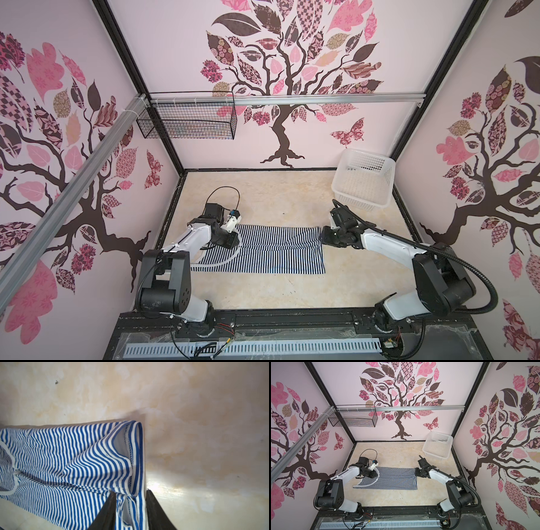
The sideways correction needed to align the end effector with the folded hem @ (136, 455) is 0.9 centimetres to the right.
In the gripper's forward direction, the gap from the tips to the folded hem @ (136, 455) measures 4.2 centimetres.
